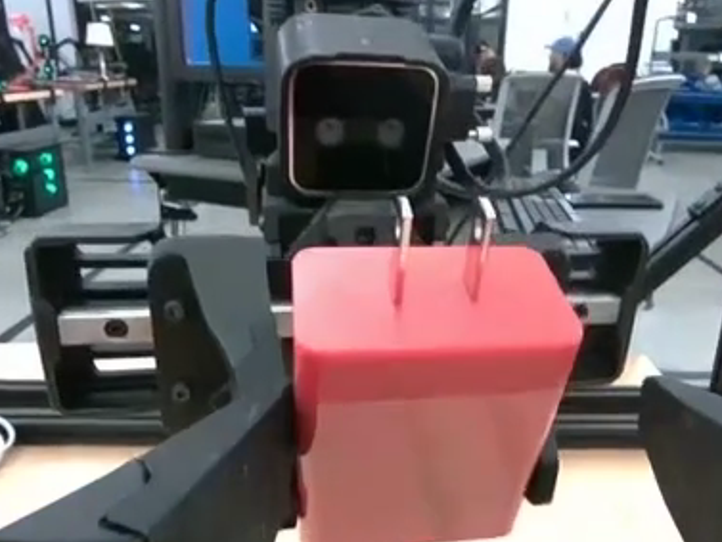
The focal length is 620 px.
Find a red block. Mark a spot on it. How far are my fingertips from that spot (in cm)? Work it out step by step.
Where the fingertips would meet: at (466, 398), depth ≈ 11.0 cm
Red block: at (431, 366), depth ≈ 9.6 cm
Forward = object depth - fingertip depth = 9.6 - 11.0 = -1.4 cm
Right of the fingertips ≈ -0.7 cm
Down from the fingertips ≈ -0.7 cm
Straight-line distance = √(forward² + right² + down²) = √((-1.4)² + (-0.7)² + (-0.7)²) = 1.7 cm
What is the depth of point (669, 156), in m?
5.42
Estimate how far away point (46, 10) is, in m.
4.71
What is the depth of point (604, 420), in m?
0.53
